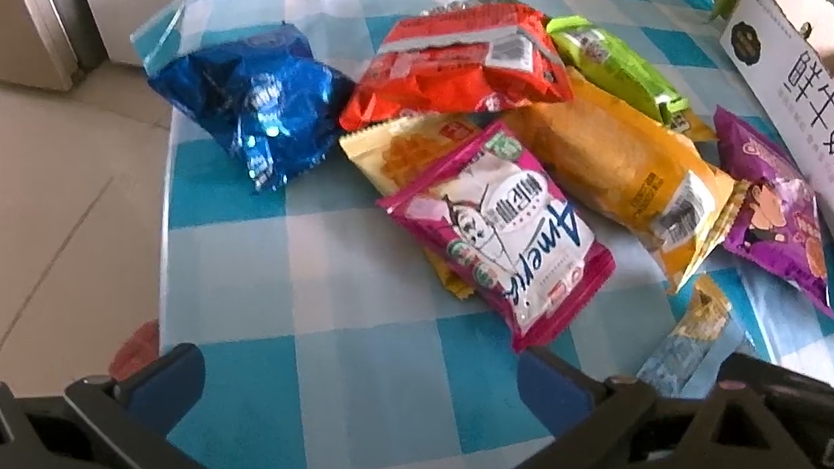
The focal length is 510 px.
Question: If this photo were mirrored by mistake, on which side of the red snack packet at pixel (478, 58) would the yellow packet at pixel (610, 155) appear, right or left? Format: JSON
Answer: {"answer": "left"}

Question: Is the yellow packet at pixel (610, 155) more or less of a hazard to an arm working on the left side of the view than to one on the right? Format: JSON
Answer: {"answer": "less"}

